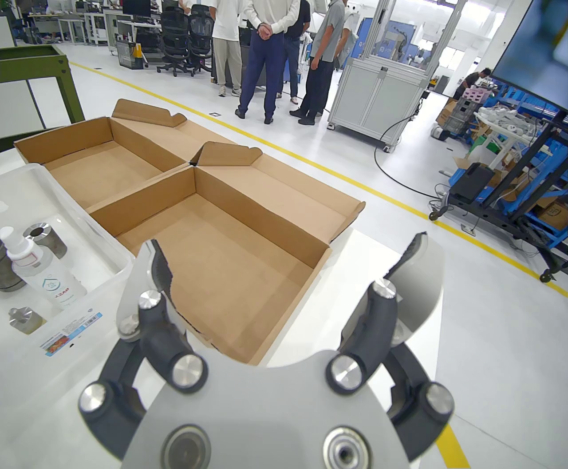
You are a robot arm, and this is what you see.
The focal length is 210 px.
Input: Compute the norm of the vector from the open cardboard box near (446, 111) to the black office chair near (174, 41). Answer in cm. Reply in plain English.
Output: The distance is about 485 centimeters.
